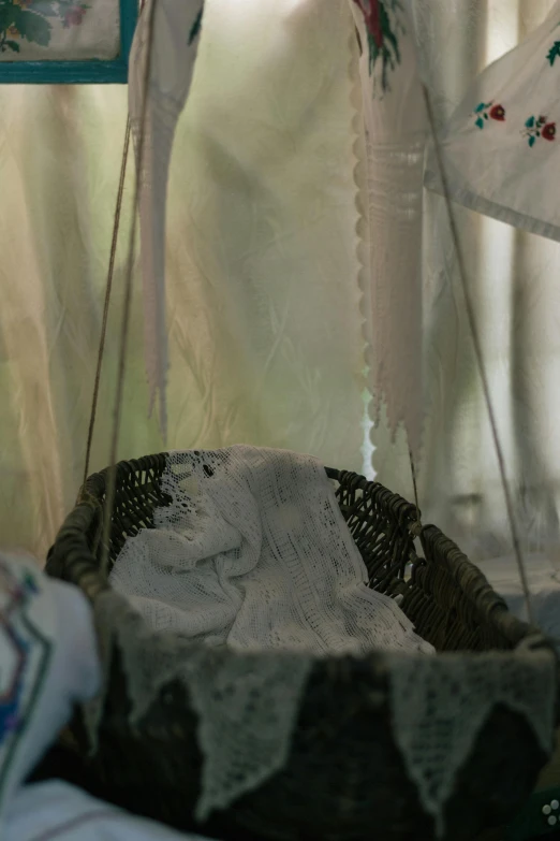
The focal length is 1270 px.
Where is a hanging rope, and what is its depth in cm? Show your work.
Pixel: (479, 359)
Opposite edges: (423, 84), (530, 621)
Apparent size = √((530 - 423)² + (621 - 84)²) = 548 px
True size ≈ 85.0 cm
Depth = focal length × true size / apparent size = 1270 × 85.0 / 548 = 197.0 cm
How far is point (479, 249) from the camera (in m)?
2.680
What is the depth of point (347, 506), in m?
2.477
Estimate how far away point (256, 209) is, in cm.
264.3
